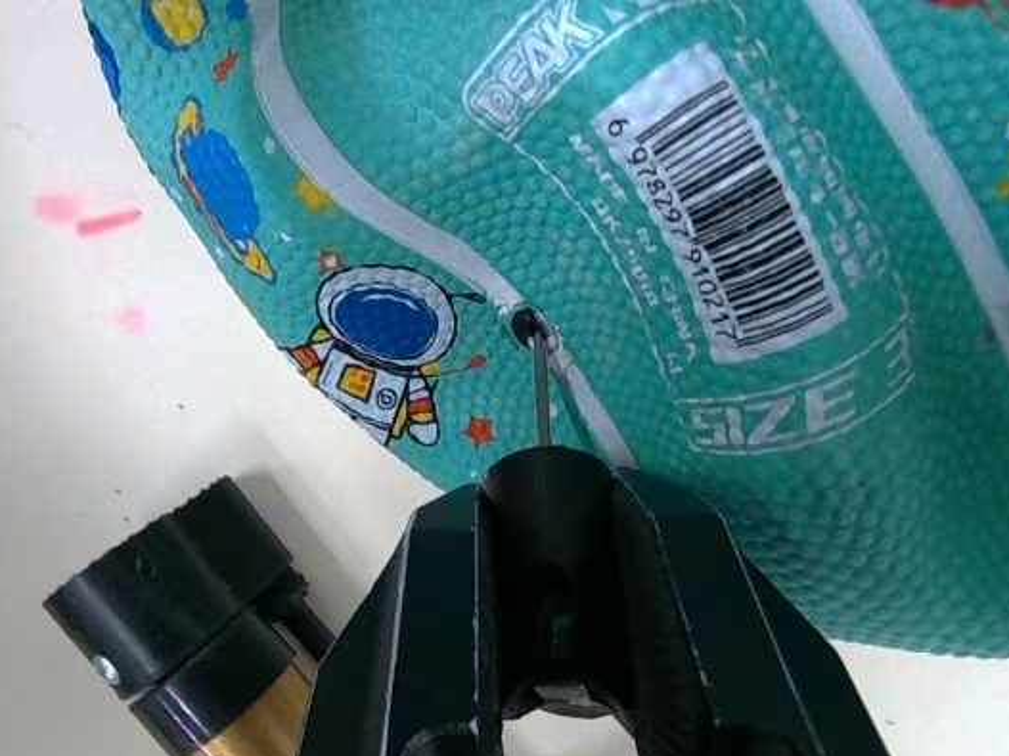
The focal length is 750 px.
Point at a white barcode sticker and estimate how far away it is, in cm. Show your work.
Pixel: (703, 167)
Opposite edges: (651, 74), (790, 347)
Apparent span = √((790 - 651)² + (347 - 74)²) = 306 px
Real span ≈ 3.3 cm
Distance from the camera = focal length · real span / apparent span = 750 · 3.3 / 306 = 8.1 cm
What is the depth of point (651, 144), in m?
0.079
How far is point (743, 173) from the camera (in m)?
0.078
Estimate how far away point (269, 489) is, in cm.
17.7
